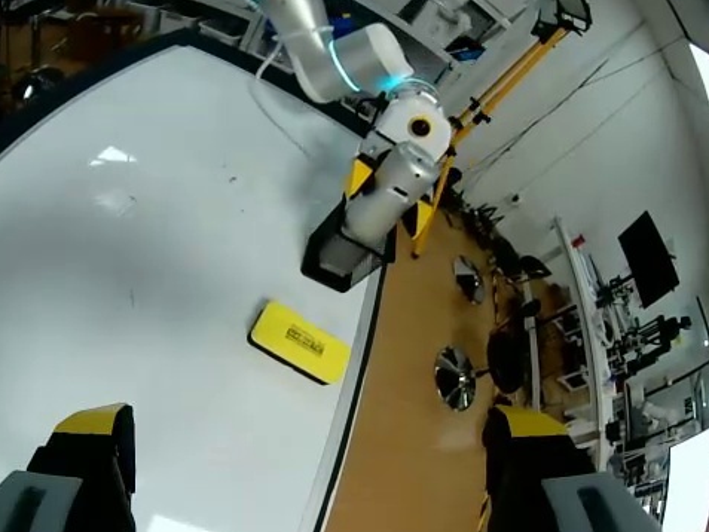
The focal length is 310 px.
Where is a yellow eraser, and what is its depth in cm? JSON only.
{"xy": [281, 335], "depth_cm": 33.2}
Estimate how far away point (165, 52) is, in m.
0.49
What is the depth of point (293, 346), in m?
0.33
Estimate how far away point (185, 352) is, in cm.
29.2
